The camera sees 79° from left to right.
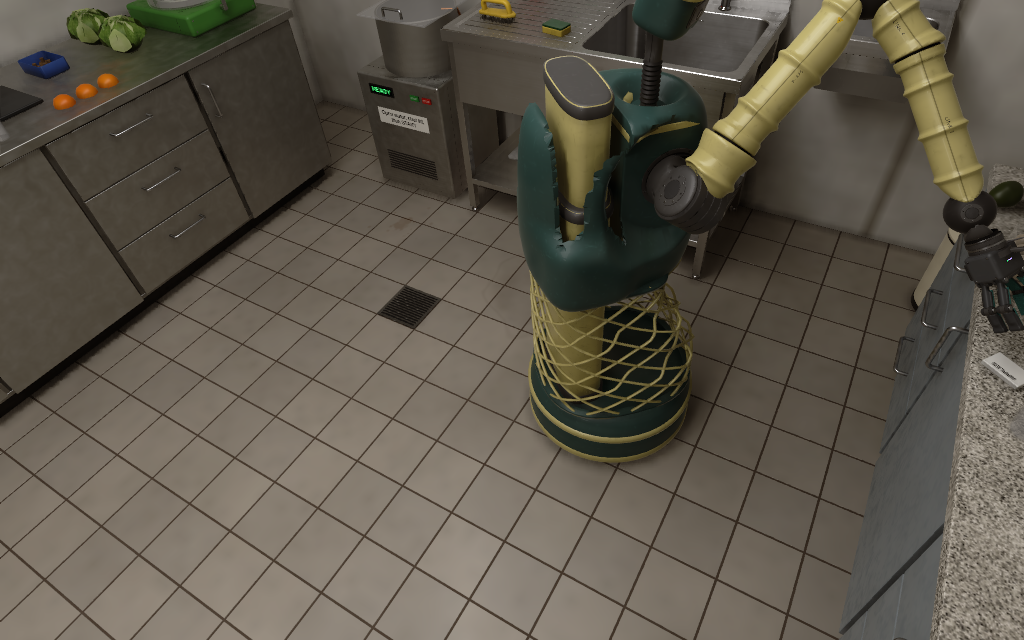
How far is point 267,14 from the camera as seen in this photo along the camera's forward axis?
2.77 meters

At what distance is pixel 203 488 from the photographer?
212.3 centimetres

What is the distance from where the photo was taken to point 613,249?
1503 millimetres

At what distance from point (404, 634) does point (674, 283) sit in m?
1.71

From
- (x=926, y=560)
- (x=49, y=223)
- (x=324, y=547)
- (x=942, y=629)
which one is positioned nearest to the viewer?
(x=942, y=629)

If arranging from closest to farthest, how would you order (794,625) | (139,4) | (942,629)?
(942,629), (794,625), (139,4)

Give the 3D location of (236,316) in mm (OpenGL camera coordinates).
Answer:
(-1203, 15, -2705)

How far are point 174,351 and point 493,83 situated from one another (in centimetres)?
172.5

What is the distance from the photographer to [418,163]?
3158mm

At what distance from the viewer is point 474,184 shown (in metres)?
3.01

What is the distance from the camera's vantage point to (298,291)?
2.79 m

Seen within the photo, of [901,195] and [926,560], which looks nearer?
[926,560]

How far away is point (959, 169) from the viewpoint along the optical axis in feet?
3.90

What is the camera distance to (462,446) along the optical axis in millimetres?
2170

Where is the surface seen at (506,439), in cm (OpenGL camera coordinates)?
(-1.9, -42.0, -217.8)

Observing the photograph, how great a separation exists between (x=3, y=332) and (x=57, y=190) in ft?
1.79

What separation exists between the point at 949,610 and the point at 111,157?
2.81 metres

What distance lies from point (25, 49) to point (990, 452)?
11.648 ft

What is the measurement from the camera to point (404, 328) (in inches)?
101.86

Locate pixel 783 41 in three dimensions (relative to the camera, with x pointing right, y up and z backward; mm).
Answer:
(1069, 1096, -2439)

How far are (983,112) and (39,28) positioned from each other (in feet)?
12.34

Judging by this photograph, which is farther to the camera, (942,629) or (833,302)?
(833,302)

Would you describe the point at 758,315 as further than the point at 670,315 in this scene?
Yes
